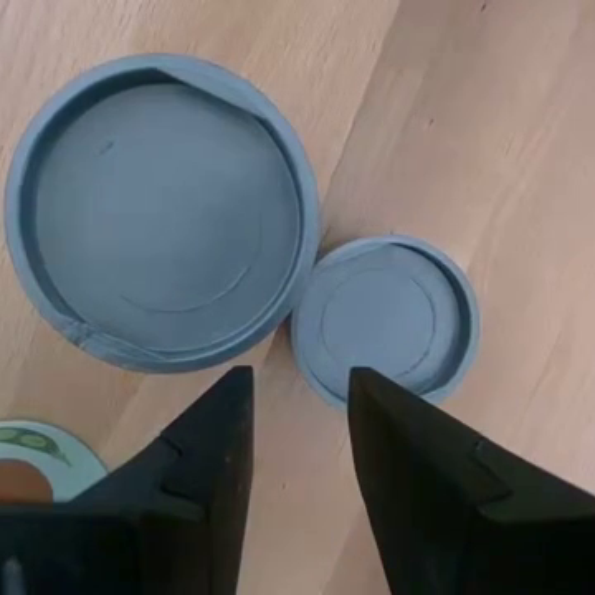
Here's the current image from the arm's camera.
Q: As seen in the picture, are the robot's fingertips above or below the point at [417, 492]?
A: above
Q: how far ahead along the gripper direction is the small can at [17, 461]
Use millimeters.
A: 24
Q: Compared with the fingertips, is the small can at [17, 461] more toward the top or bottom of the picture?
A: bottom
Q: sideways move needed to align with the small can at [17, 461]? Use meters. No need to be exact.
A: 0.07 to the left
